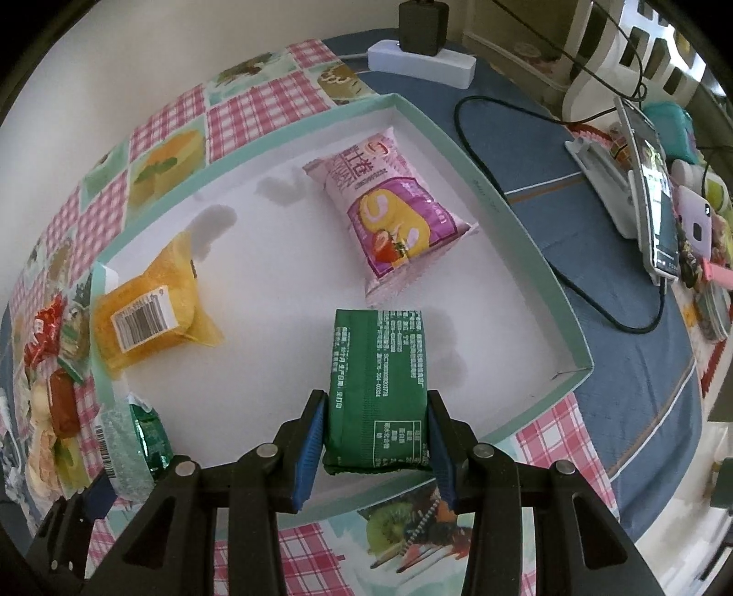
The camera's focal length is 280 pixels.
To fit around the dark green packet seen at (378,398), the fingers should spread 4 cm.
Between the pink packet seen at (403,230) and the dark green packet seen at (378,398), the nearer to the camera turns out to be the dark green packet.
